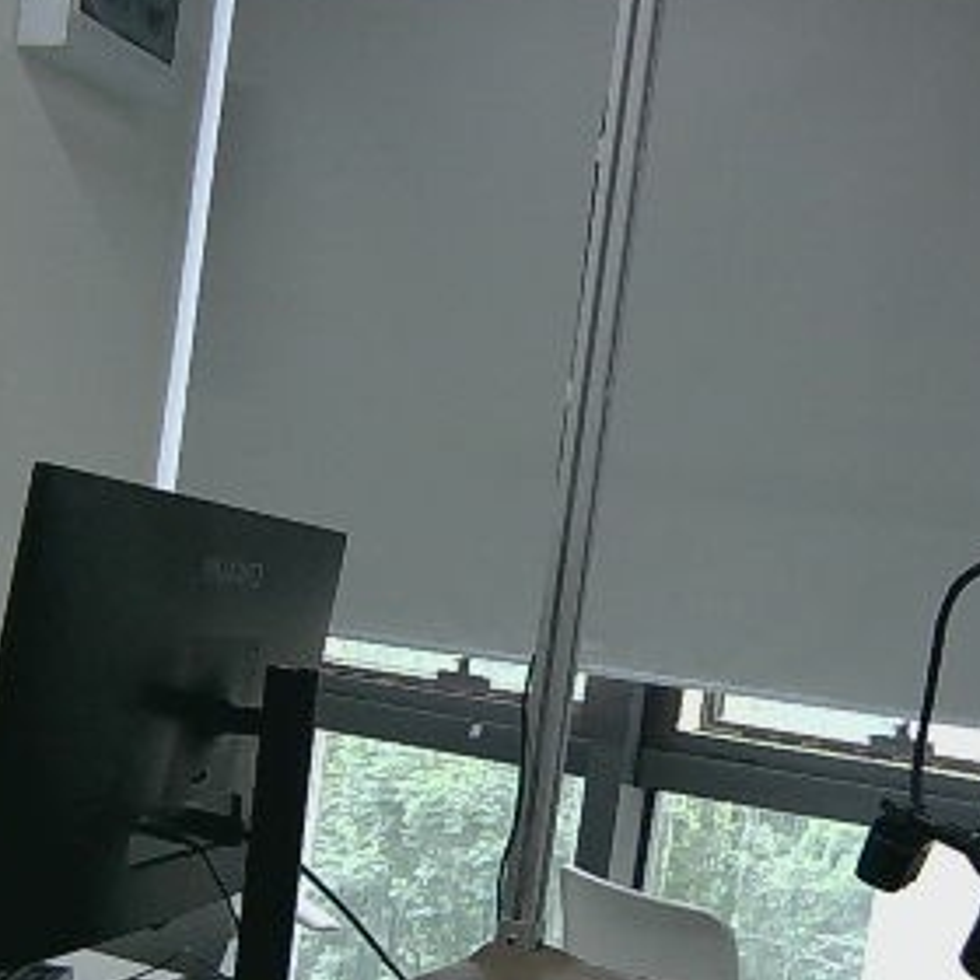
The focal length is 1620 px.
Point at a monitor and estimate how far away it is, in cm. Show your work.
Pixel: (145, 743)
Opposite edges: (119, 940), (207, 500)
Apparent size = sqrt((207 - 119)**2 + (940 - 500)**2) = 449 px
Physical size ~ 31.6 cm
Distance = focal length * physical size / apparent size = 1620 * 31.6 / 449 = 114.0 cm
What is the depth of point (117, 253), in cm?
264.3
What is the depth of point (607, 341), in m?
1.40
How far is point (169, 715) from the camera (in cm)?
115.9
